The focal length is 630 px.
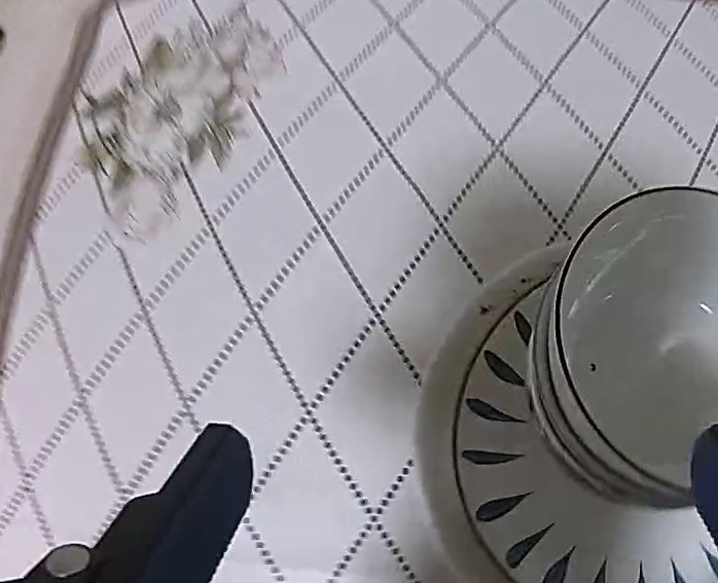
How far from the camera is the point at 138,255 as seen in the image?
35.8 cm

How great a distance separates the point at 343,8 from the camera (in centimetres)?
41.5

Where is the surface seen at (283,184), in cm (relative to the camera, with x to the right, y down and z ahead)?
(-4.5, -6.2, 36.5)

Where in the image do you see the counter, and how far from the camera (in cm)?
(310, 225), 35.3 cm

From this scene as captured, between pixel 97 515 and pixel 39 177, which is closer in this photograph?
pixel 97 515

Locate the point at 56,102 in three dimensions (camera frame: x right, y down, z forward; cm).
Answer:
(-22.8, -13.3, 41.2)

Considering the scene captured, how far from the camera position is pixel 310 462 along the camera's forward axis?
30.6 cm

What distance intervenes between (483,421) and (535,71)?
237 mm

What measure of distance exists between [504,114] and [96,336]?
0.28 m

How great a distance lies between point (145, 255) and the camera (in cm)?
35.7

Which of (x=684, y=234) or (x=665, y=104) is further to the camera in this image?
(x=665, y=104)

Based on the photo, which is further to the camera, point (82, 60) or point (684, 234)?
point (82, 60)

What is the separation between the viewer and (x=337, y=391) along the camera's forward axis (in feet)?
1.04

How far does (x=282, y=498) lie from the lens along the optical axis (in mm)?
301

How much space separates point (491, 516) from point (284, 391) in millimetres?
124

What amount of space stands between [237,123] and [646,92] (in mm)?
267

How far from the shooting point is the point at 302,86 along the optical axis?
390mm

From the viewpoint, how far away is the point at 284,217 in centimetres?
35.7
